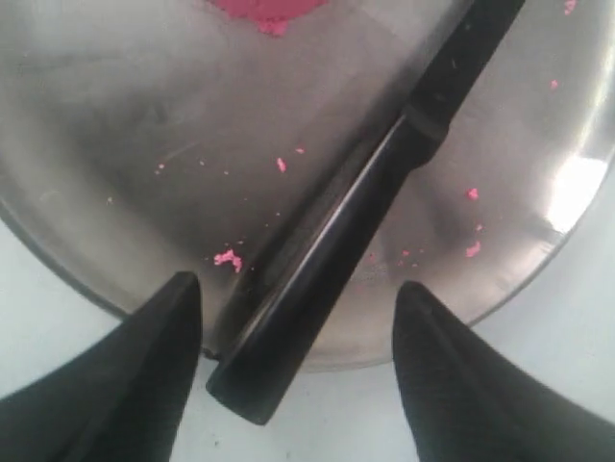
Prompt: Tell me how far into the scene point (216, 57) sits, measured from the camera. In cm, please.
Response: 16.2 centimetres

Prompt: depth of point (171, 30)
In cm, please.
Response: 15.7 centimetres

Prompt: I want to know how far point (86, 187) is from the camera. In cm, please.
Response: 15.2 centimetres

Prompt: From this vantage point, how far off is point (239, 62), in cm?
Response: 16.5 centimetres

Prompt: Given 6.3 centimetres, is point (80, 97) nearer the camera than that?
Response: no

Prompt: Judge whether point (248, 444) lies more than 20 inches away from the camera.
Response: no

